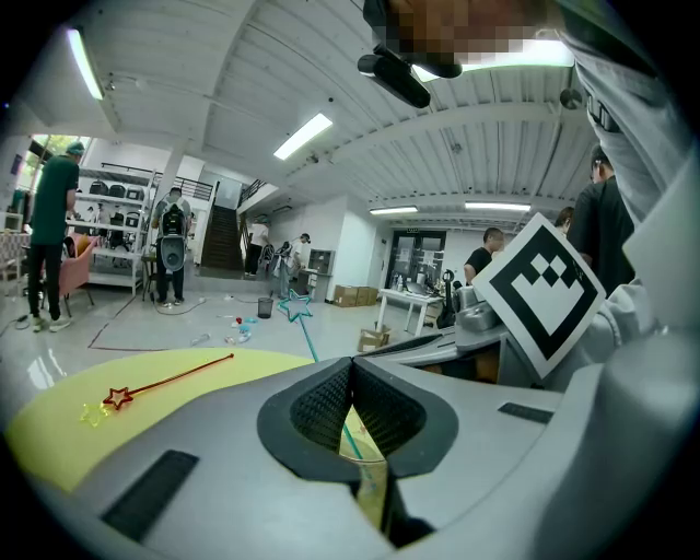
Range to point x=246, y=167? Use meters. Round it. -> Approx. 2.9 m.
Range to point x=386, y=218? Use meters. Round it. -> Approx. 5.1 m.
Range to point x=233, y=154? Use meters. Round it. -> Approx. 2.6 m.
Range to point x=277, y=188? Use meters. Round it. -> Approx. 3.9 m.
Range to point x=249, y=357? Use meters. Round it. -> Approx. 0.3 m.
Range to point x=211, y=337? Use meters. Round it. -> Approx. 1.5 m.
Camera-to-point x=328, y=312 range? Use meters. Round it. -> Approx. 3.5 m.
